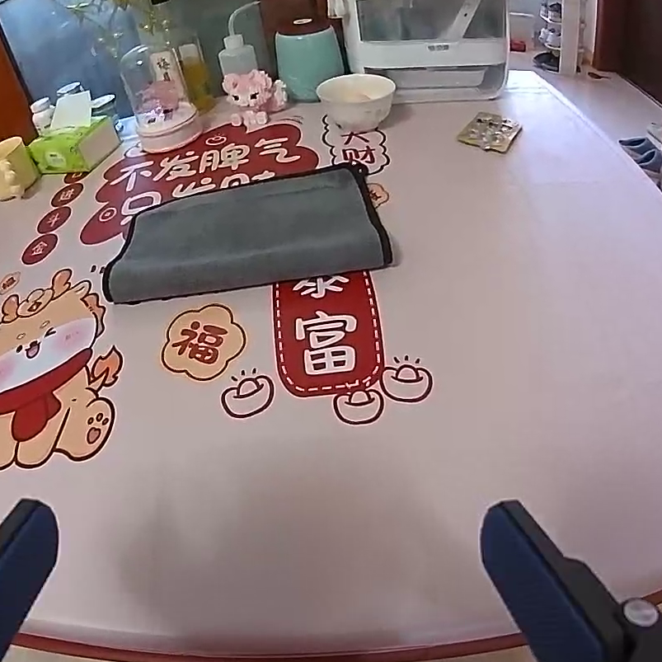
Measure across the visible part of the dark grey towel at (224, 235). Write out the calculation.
Actual span ≈ 29.1 cm
Endpoints: (121, 251), (376, 214)
Span in pixels = √((376 − 121)² + (251 − 214)²) = 258 px
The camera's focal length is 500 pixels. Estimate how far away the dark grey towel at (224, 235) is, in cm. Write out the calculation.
Depth = focal length × actual span ÷ span in pixels = 500 × 29.1 ÷ 258 = 56.4 cm
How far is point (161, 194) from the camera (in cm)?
65.7
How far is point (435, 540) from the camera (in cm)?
31.8
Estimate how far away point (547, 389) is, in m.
0.369
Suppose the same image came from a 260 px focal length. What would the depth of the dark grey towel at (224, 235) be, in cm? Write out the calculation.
Depth = focal length × actual span ÷ span in pixels = 260 × 29.1 ÷ 258 = 29.3 cm
